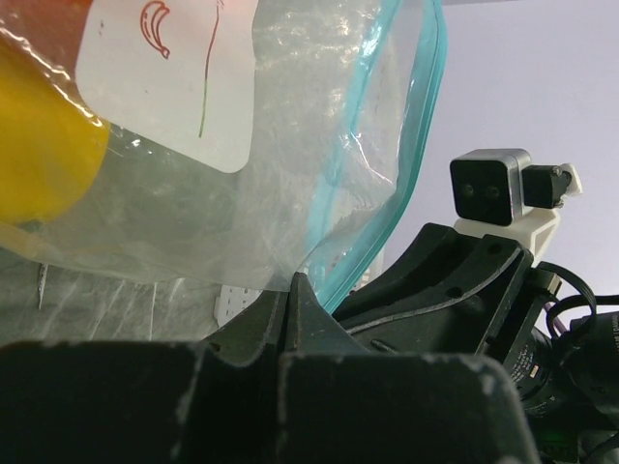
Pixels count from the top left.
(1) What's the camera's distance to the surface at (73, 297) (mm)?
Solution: 198 mm.
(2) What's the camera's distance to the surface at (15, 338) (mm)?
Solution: 173 mm.
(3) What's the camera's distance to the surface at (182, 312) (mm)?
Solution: 287 mm.
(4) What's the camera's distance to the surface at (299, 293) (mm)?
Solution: 115 mm.
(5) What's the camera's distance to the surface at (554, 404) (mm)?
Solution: 236 mm.
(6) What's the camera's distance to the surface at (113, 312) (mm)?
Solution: 225 mm.
